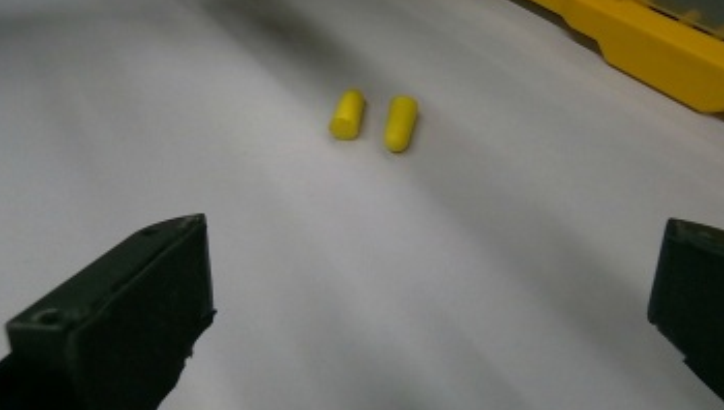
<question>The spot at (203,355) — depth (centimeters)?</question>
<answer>15.1 centimetres</answer>
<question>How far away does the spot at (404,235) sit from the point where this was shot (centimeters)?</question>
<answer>16.8 centimetres</answer>
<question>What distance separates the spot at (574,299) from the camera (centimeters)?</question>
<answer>14.7 centimetres</answer>
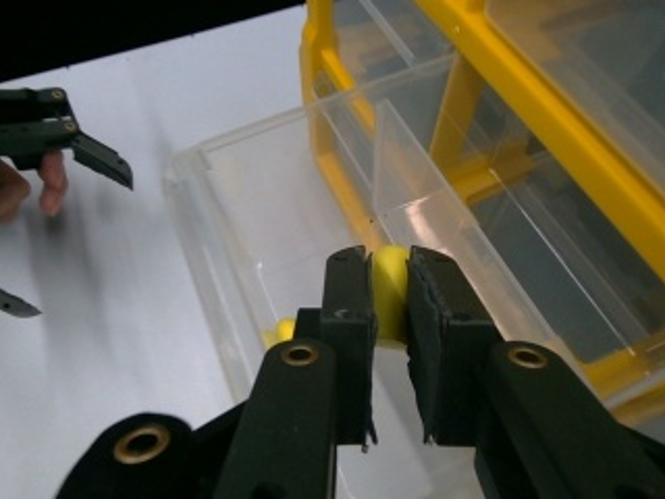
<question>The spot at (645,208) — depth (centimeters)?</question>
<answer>10.9 centimetres</answer>
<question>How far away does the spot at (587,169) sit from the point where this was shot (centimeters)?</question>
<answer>12.0 centimetres</answer>
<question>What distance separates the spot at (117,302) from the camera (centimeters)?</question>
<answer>33.3 centimetres</answer>
